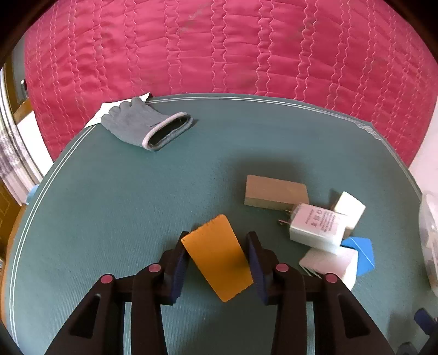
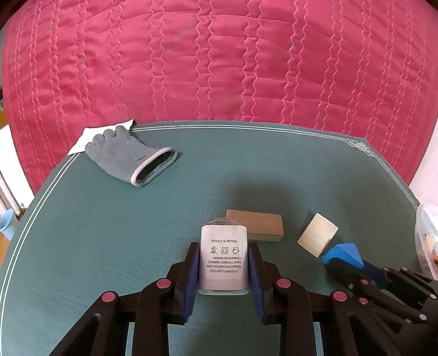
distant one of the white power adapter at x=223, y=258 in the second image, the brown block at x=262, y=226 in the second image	The brown block
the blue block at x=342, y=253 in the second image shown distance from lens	5 inches
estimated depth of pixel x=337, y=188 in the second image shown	10 inches
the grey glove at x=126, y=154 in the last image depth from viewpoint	11 inches
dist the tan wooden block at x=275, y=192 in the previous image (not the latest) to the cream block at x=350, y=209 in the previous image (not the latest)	3 inches
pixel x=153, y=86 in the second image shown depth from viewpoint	15 inches
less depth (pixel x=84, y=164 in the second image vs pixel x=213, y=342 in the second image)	Pixel x=213, y=342 in the second image
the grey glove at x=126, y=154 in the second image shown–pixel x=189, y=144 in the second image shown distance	4 inches
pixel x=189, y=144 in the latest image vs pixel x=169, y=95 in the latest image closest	Pixel x=189, y=144 in the latest image
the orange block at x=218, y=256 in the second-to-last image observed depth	4 inches
